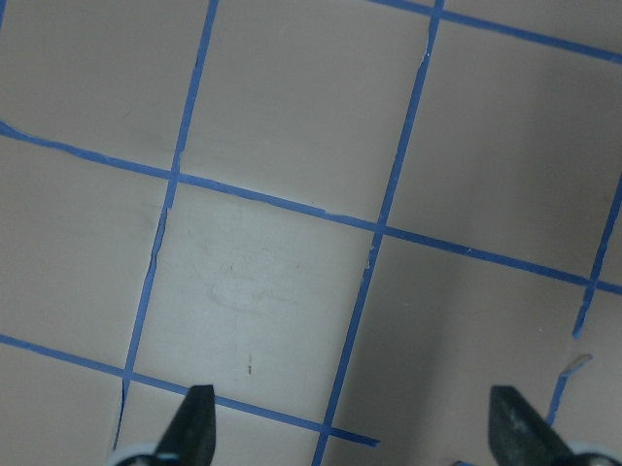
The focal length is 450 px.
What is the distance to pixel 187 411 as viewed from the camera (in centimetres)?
12.8

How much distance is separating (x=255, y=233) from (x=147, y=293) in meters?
0.146

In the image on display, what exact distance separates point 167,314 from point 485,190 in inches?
15.46

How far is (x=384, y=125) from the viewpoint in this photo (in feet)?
1.668

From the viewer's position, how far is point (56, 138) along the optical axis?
52.3 centimetres

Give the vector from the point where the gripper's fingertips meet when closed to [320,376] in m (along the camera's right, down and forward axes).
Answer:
(-0.006, 0.109, 0.363)

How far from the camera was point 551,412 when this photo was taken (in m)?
0.500

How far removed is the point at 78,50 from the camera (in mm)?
520

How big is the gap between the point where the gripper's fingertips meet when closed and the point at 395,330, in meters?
0.370

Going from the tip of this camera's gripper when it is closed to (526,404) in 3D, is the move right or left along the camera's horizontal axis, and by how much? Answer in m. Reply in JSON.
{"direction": "right", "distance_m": 0.049}

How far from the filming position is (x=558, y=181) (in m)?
0.503

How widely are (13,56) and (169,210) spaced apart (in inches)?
9.99

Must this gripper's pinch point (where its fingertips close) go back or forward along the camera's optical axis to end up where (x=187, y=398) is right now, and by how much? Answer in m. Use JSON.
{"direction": "back", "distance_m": 0.024}

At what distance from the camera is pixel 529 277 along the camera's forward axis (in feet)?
1.666

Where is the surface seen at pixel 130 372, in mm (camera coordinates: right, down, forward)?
(-215, 163, 522)

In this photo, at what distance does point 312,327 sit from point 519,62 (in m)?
0.375

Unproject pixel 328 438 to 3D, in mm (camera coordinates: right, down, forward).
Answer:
(15, 239, 520)

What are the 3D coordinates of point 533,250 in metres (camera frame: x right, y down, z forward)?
(0.244, 0.021, 0.503)

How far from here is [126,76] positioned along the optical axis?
0.520 m

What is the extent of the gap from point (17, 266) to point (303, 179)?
357mm

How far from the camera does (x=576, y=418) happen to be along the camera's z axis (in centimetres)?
51.3

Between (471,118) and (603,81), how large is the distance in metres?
0.145
